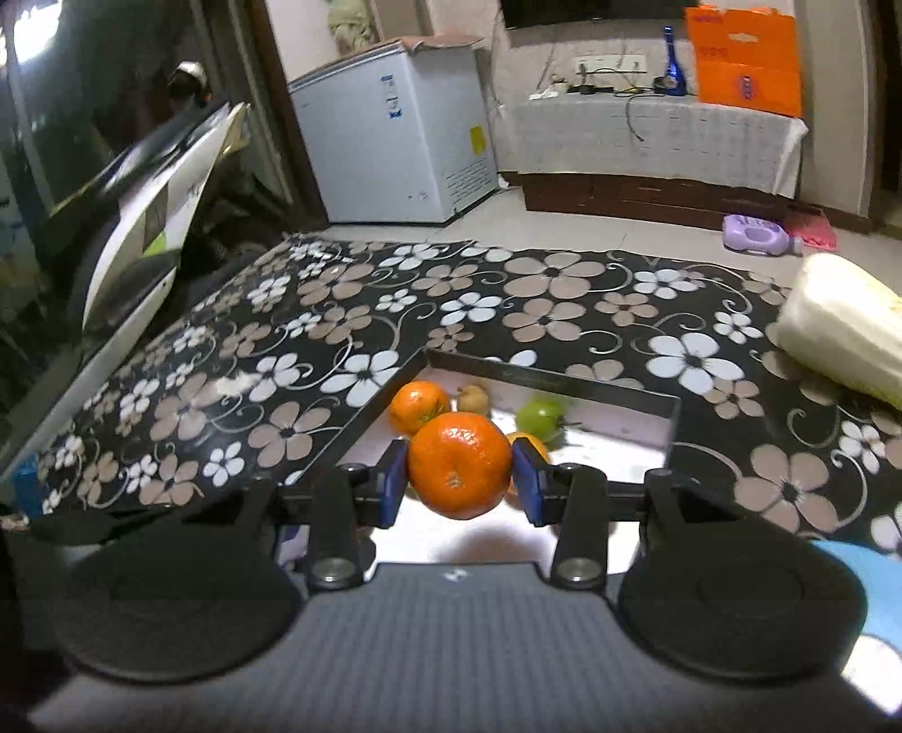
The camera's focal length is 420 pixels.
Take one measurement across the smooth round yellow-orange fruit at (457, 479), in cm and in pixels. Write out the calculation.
Physical size ≈ 3.5 cm
Edges: (454, 518), (464, 413)
Apparent size = sqrt((464 - 454)^2 + (518 - 413)^2) = 105 px
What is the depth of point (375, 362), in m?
0.361
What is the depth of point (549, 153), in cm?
158.4
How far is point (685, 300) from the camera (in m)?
0.340
